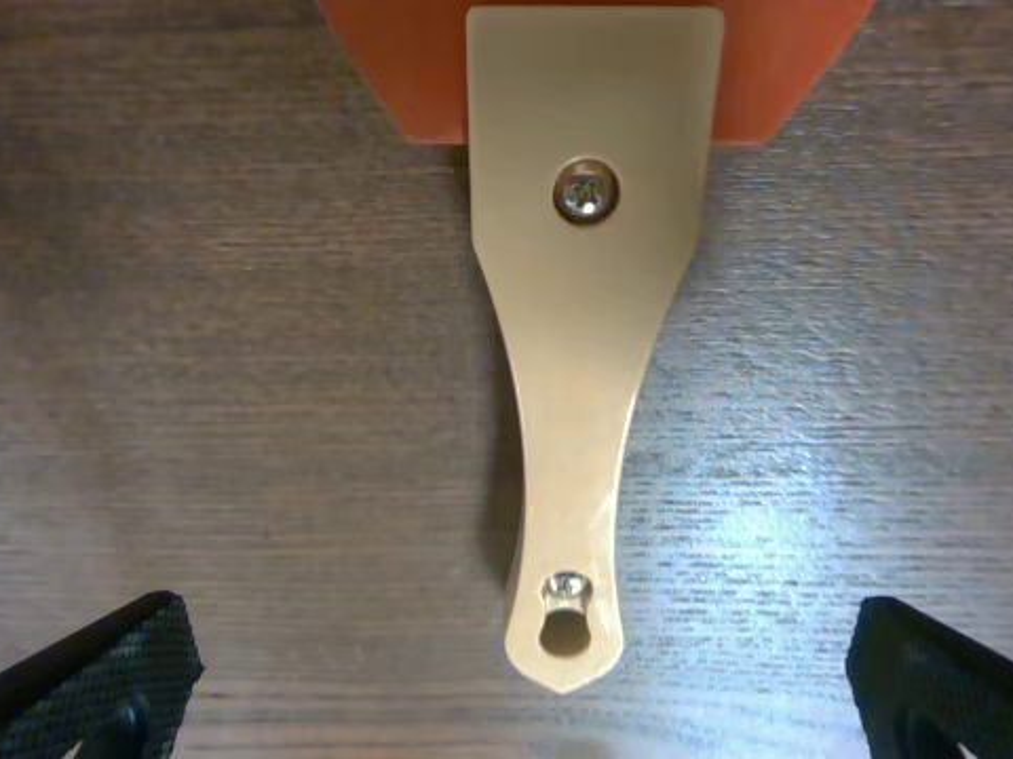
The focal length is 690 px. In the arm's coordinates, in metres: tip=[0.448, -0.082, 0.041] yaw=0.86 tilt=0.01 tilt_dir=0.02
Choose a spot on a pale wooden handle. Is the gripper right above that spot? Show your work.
Pale wooden handle: at (589, 380)
Going straight down, the gripper lands at: (514, 498)
Offset right in the image ~ 0.012 m
Offset up in the image ~ 0.024 m
Image right, in the arm's axes = (cos(yaw), sin(yaw)) = (cos(0.86), sin(0.86)) = (0.652, 0.758)
Image up, in the arm's axes = (-sin(yaw), cos(yaw)) = (-0.758, 0.652)
Move = offset right * image right + offset up * image up = 0.012 * (0.652, 0.758) + 0.024 * (-0.758, 0.652) = (-0.010, 0.025) m
Target = tip + move = (0.448, -0.082) + (-0.010, 0.025) = (0.438, -0.057) m
Distance to move = sqrt((-0.010)**2 + 0.025**2) = 0.027 m
Lined up (within 0.02 m)? 0.027 >= 0.02, so no
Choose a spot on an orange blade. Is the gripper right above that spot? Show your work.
Orange blade: at (397, 66)
Going straight down, the gripper lands at: (514, 498)
Offset right in the image ~ -0.016 m
Offset up in the image ~ 0.071 m
Image right, in the arm's axes = (cos(yaw), sin(yaw)) = (cos(0.86), sin(0.86)) = (0.652, 0.758)
Image up, in the arm's axes = (-sin(yaw), cos(yaw)) = (-0.758, 0.652)
Move = offset right * image right + offset up * image up = -0.016 * (0.652, 0.758) + 0.071 * (-0.758, 0.652) = (-0.064, 0.034) m
Target = tip + move = (0.448, -0.082) + (-0.064, 0.034) = (0.384, -0.048) m
Distance to move = sqrt((-0.064)**2 + 0.034**2) = 0.072 m
Lined up (within 0.02 m)? 0.072 >= 0.02, so no
